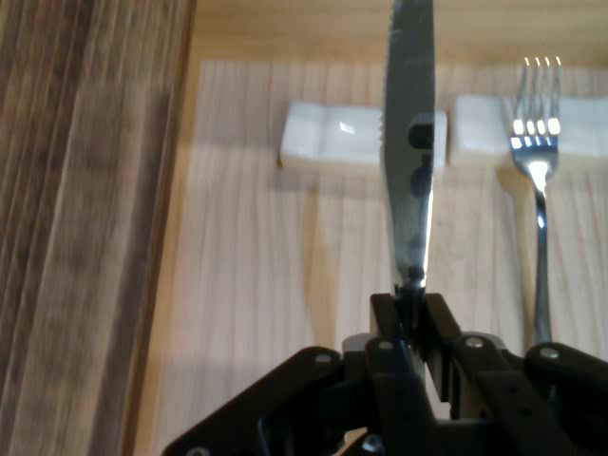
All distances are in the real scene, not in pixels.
How far is point (89, 313) from point (523, 125)? That's roughly 27.2 cm.
How far is point (543, 46) from point (229, 212)? That's roughly 23.3 cm.
How far is point (103, 406) from point (461, 85)? That's roughly 30.4 cm.
point (89, 313) further than 20 cm from cam Yes
Please report the distance between the lens and point (358, 331). Looks like 35.0 cm.
camera to point (523, 125) distance pls It's roughly 35.9 cm from the lens.
